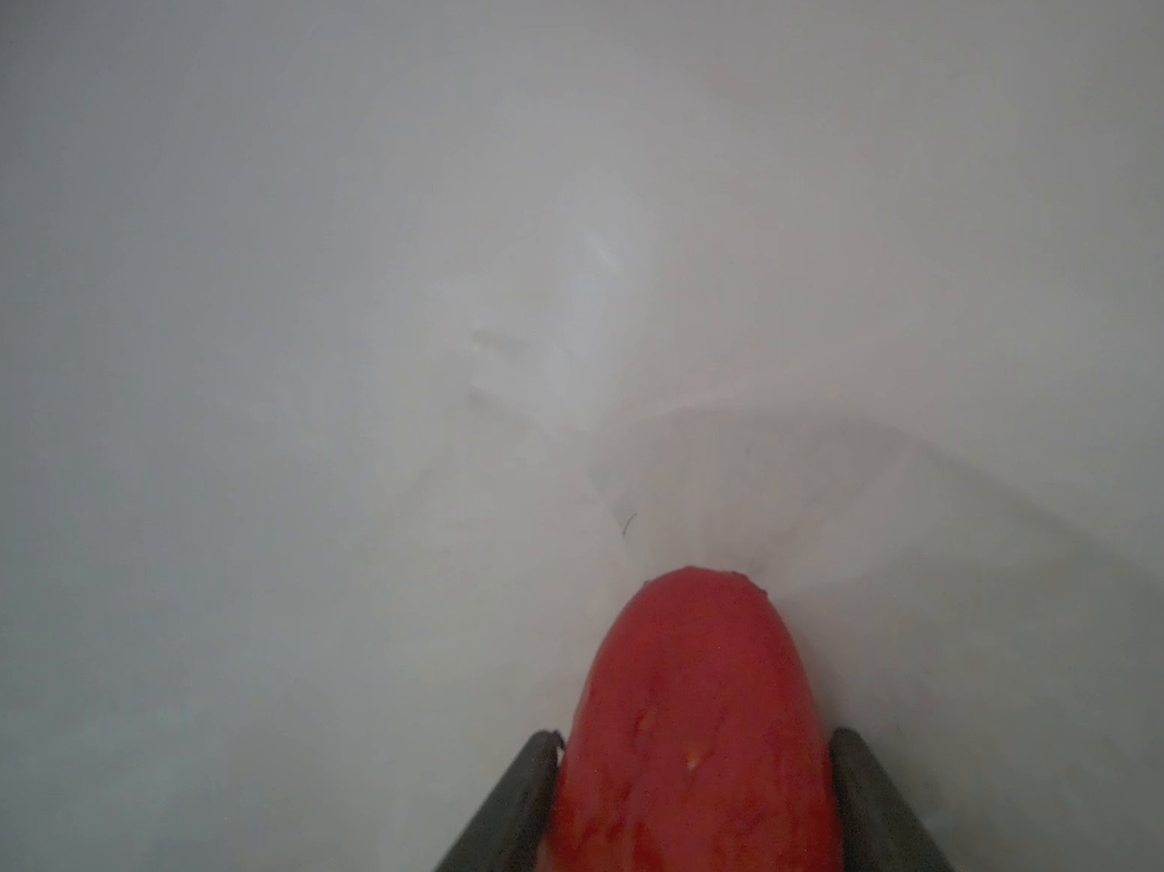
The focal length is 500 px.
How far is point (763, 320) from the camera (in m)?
0.101
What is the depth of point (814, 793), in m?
0.072
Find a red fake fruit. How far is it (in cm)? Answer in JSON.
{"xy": [697, 780], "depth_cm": 6.9}
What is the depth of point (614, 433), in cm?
13.0
